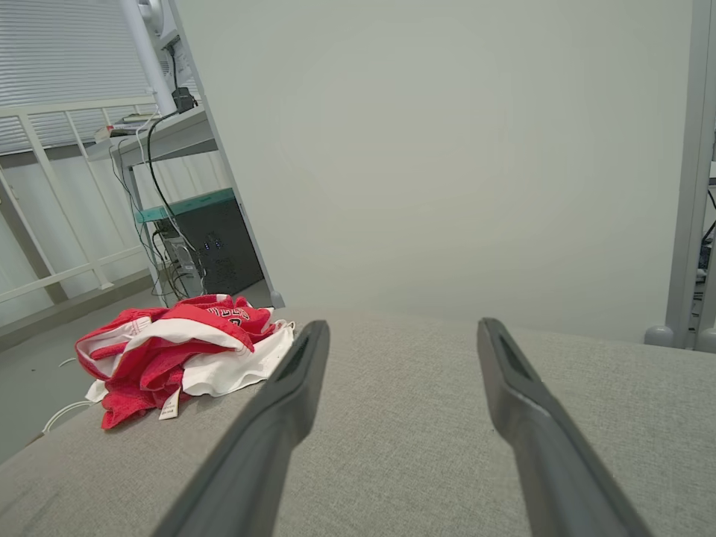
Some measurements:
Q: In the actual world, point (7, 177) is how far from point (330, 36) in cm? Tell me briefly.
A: Close to 216.9 cm.
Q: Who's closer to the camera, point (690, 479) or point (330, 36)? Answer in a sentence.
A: That's point (690, 479).
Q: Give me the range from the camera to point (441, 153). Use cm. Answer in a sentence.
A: The camera is 64.7 cm from point (441, 153).
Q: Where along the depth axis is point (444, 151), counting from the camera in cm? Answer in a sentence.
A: Its depth is about 64.2 cm.
